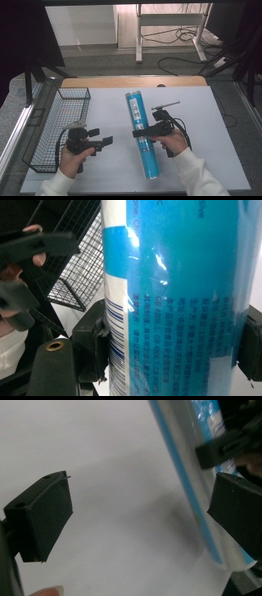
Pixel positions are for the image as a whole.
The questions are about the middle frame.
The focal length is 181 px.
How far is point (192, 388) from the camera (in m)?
0.064
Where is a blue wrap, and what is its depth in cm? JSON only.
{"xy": [185, 283], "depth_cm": 5.4}
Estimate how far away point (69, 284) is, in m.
0.407
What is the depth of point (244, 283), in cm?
6.1
